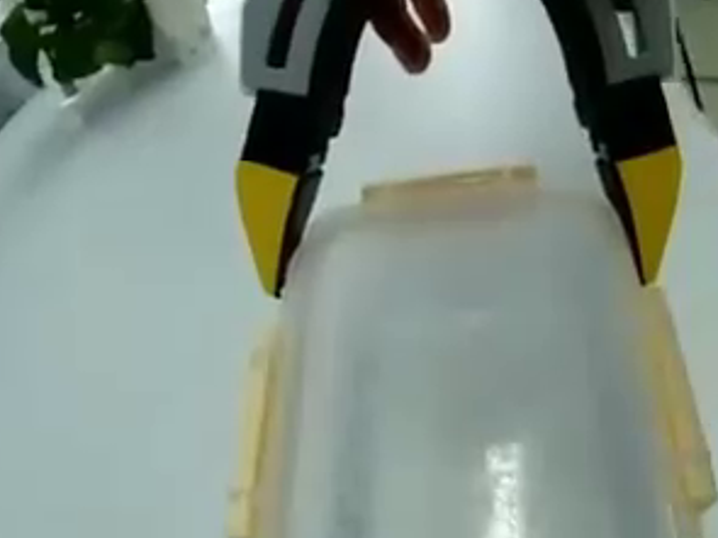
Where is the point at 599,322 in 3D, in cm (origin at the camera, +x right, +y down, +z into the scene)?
(8.8, 1.8, 17.4)

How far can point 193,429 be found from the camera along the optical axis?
9.21 inches

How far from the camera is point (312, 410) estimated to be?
0.18 meters

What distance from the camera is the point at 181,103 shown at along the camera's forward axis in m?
0.53

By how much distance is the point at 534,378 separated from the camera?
0.548ft

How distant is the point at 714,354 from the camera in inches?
7.07

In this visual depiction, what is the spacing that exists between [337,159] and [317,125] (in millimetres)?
188

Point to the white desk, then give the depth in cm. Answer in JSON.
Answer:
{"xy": [54, 444], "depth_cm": 26.2}

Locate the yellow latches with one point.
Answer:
(254,449)

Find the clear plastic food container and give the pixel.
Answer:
[473,480]

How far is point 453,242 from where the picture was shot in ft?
0.67

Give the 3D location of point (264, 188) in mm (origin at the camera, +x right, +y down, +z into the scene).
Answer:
(-32, -28, 172)

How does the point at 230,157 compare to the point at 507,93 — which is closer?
the point at 507,93

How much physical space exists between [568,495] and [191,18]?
676 mm

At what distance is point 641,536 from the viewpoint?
119 millimetres

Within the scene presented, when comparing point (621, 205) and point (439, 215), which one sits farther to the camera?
point (439, 215)

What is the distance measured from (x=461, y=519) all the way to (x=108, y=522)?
0.18 metres

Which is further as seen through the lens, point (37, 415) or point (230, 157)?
point (230, 157)

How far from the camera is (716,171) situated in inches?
9.96

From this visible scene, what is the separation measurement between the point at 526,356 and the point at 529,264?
0.04 metres
